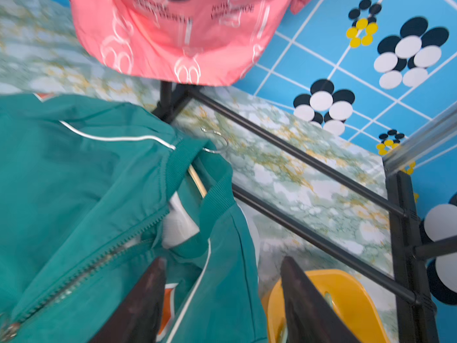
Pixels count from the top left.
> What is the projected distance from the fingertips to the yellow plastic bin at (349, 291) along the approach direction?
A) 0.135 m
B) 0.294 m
A)
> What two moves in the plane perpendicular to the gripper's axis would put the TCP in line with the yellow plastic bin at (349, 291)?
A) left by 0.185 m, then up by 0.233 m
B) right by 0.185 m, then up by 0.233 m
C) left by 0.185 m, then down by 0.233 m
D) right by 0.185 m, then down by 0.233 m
D)
